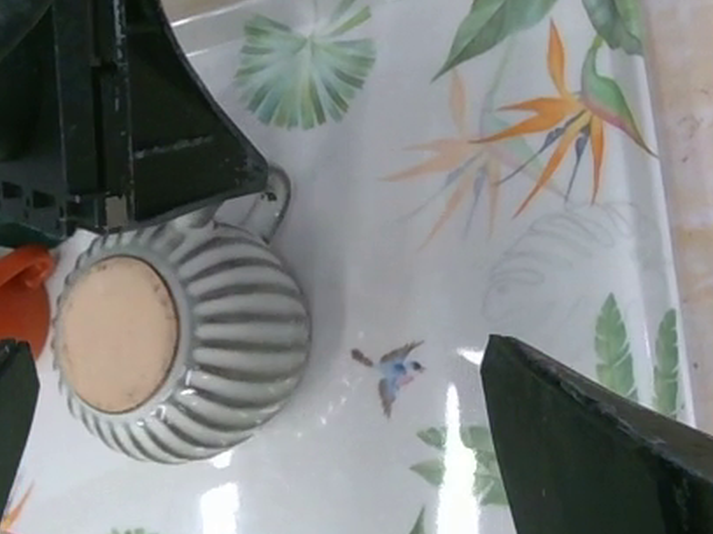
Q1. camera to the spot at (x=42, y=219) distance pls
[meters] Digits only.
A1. 0.224

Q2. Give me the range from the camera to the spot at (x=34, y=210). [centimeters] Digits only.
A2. 22.5

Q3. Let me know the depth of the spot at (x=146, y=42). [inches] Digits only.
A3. 9.0

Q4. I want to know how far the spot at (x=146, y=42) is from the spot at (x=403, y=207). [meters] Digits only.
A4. 0.137

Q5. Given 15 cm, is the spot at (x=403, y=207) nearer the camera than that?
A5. no

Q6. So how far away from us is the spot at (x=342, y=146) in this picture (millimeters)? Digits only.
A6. 339

